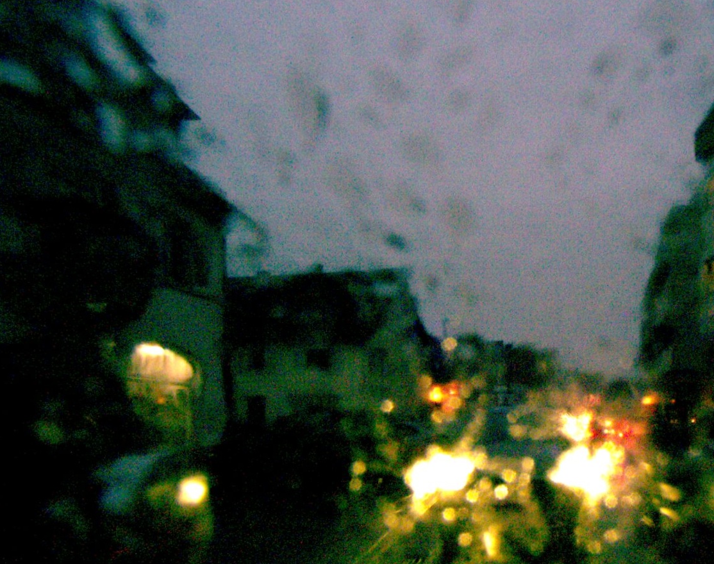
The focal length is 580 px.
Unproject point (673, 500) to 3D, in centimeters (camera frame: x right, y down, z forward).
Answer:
(324, 219, 526)

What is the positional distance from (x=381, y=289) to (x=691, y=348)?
58.5 feet

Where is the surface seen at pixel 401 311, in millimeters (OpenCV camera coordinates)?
(2790, 1678, 37267)

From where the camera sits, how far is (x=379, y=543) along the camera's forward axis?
7307mm

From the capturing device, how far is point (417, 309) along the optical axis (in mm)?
38038

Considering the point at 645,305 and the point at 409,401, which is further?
the point at 645,305

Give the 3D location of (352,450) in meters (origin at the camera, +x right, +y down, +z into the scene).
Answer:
(-0.13, 3.05, 10.88)

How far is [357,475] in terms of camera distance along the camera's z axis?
10.7 metres

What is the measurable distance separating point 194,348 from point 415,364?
23.0 metres

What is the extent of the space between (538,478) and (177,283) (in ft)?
44.9

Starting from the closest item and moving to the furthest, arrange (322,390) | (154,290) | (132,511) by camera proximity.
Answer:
(132,511), (154,290), (322,390)

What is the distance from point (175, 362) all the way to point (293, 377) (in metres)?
17.1

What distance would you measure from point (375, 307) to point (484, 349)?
26939 mm

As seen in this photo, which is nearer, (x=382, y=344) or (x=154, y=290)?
(x=154, y=290)

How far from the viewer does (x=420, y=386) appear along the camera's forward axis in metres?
39.0

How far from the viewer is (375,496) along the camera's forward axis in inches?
418

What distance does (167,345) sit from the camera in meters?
16.1

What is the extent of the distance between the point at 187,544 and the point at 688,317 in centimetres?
2593

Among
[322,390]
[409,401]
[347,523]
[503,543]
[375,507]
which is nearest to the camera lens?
[503,543]

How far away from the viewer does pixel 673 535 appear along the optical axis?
16.8ft

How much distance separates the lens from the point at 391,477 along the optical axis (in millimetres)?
10733

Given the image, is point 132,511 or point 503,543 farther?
point 503,543

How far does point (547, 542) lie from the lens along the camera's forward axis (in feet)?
17.9
